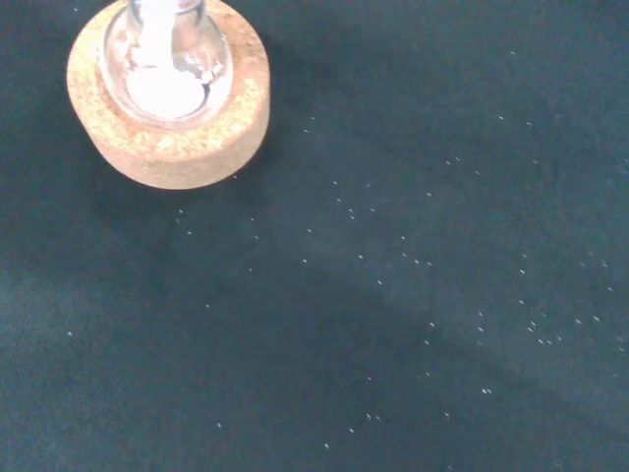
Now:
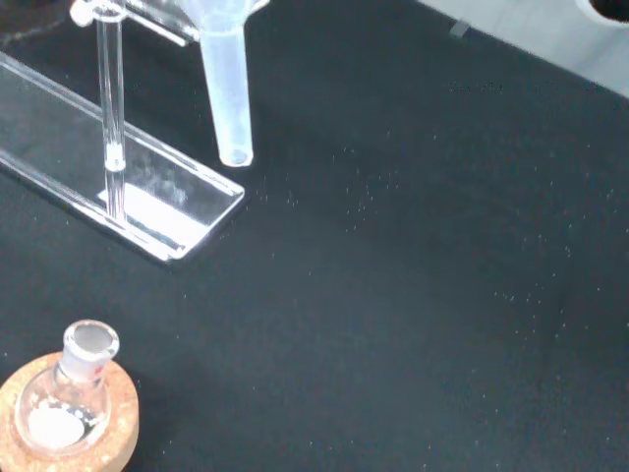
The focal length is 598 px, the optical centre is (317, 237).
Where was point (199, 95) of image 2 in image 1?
out of view
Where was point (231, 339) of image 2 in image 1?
out of view
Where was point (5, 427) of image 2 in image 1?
[91, 90]
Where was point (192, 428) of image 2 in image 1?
[338, 100]
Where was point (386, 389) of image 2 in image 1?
[604, 44]
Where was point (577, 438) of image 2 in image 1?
out of view
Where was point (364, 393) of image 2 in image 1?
[572, 50]
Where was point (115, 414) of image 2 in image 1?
[239, 72]
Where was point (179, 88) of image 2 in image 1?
out of view
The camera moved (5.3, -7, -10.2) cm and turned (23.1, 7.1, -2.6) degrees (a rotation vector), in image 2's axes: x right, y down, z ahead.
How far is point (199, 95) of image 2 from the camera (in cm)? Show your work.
Same point in image 1: out of view, so can't triangulate
Depth ≈ 58.4 cm
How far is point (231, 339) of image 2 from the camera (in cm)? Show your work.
Same point in image 1: out of view, so can't triangulate
Depth ≈ 42.2 cm
